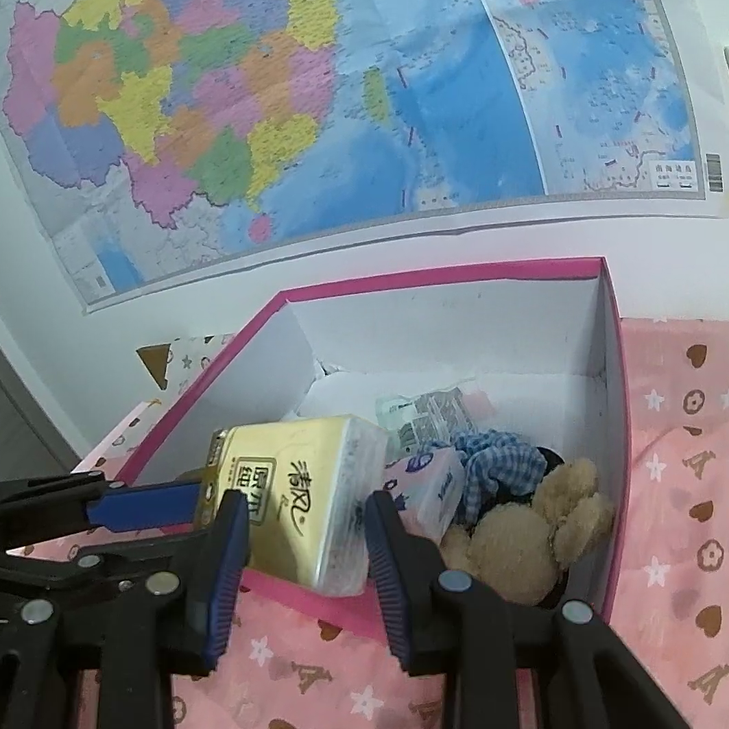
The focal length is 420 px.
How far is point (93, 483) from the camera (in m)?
0.171
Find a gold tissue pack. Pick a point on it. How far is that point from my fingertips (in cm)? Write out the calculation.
Where the fingertips would meet: at (308, 514), depth ≈ 12.9 cm
Gold tissue pack: at (293, 474), depth ≈ 12.7 cm
Ahead = object depth - fingertip depth = 12.7 - 12.9 = -0.2 cm
Right of the fingertips ≈ -0.5 cm
Down from the fingertips ≈ -1.3 cm
Distance = √(ahead² + right² + down²) = √((-0.2)² + (-0.5)² + (-1.3)²) = 1.4 cm
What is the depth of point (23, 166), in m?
0.555
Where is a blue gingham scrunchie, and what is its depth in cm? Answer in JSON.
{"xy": [498, 467], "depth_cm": 19.5}
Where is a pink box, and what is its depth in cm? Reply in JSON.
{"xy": [444, 271], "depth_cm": 30.0}
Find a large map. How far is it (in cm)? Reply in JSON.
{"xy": [320, 117], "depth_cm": 29.6}
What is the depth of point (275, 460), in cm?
13.5
